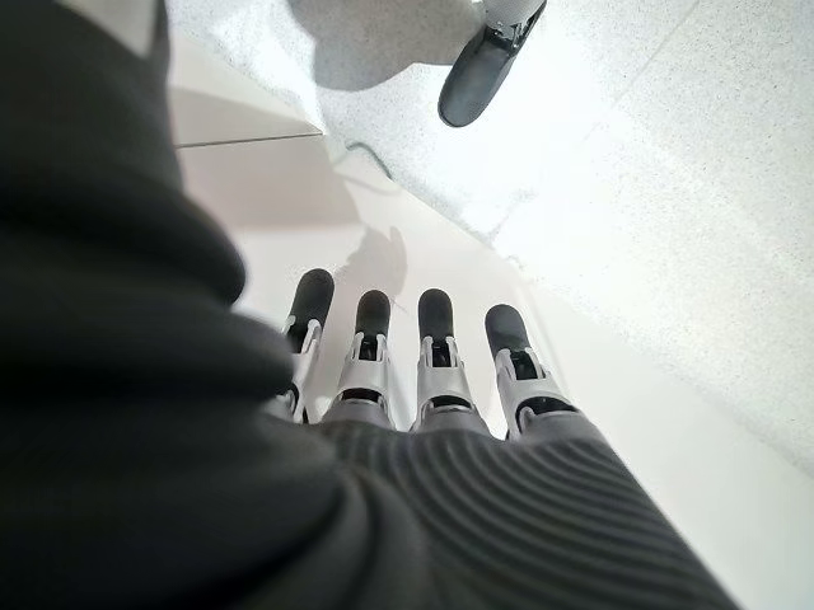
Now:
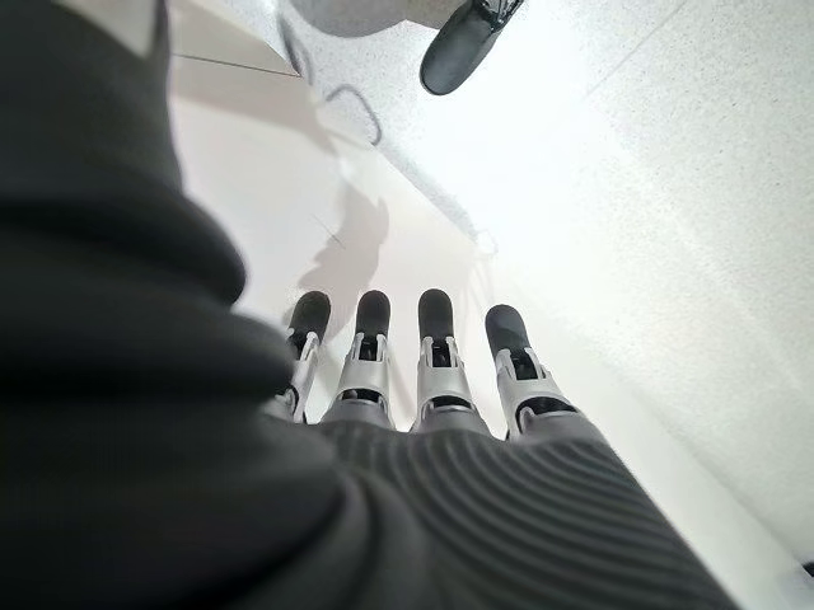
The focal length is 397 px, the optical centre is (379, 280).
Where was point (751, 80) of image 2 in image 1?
[788, 60]
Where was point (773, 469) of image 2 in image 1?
out of view
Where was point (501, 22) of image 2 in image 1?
[516, 46]
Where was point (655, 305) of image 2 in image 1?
[725, 306]
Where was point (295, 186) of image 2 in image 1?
[340, 248]
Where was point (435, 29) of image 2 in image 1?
[448, 66]
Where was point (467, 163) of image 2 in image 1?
[497, 188]
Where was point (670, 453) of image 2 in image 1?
[769, 464]
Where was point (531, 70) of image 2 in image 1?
[551, 87]
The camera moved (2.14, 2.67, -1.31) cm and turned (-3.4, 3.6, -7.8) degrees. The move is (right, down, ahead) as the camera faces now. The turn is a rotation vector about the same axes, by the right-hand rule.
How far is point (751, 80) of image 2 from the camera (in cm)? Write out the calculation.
Same point in image 1: (788, 60)
Lens distortion: too large to triangulate
Estimated depth ≈ 50.4 cm
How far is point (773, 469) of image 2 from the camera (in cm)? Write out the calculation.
Same point in image 1: out of view, so can't triangulate
Estimated depth ≈ 74.8 cm
